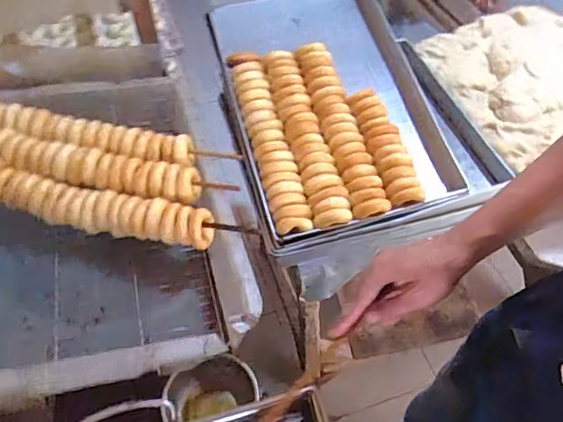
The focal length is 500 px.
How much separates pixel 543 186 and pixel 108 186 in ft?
2.400

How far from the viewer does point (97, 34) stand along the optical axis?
140.7 centimetres

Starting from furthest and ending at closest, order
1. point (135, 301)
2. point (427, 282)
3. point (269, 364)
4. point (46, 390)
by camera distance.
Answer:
point (269, 364)
point (135, 301)
point (46, 390)
point (427, 282)

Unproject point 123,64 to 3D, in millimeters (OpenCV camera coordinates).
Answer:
(-398, -370, 1279)

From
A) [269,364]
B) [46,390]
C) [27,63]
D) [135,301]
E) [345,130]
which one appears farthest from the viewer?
[269,364]

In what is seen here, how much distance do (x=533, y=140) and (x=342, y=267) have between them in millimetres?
462

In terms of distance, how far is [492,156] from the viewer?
100.8 centimetres

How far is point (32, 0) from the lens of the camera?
1.220m

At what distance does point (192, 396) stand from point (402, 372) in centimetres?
77.0

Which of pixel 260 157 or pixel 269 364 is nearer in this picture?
pixel 260 157

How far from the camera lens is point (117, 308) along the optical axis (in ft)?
2.812

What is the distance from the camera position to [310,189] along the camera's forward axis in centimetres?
92.1

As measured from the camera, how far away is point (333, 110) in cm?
101.2

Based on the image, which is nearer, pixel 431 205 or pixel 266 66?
pixel 431 205

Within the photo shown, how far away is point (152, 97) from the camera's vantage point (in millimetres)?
1134

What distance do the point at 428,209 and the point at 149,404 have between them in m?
0.578

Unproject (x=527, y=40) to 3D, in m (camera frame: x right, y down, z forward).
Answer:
(0.582, -0.402, 1.183)

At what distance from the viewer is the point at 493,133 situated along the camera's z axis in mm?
1024

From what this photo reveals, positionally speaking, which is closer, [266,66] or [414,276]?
[414,276]

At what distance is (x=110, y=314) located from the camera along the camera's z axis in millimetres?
850

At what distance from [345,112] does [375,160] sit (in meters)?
0.129

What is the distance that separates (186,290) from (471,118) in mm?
683

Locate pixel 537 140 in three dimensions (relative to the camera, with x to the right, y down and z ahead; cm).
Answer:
(51.6, -14.2, 99.9)
